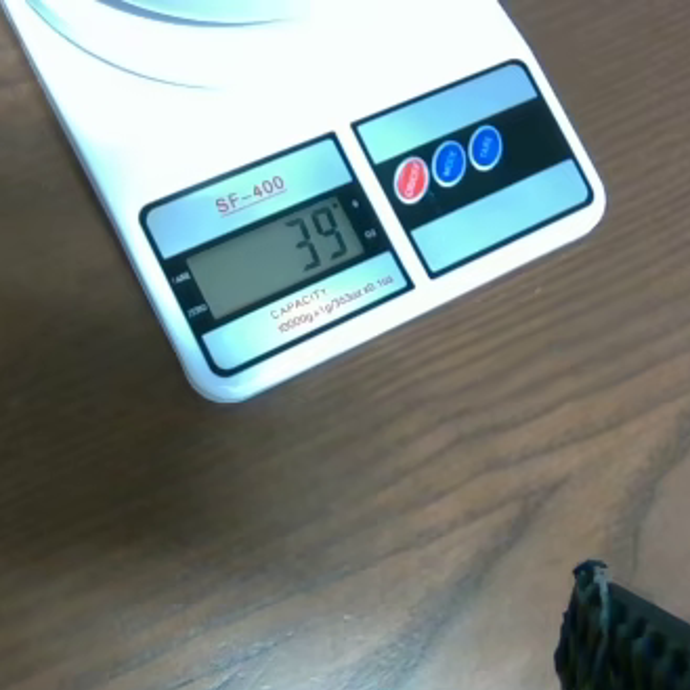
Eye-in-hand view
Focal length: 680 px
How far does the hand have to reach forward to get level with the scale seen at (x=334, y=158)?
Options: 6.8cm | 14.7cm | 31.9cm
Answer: 14.7cm
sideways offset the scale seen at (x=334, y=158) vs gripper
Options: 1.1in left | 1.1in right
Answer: 1.1in right
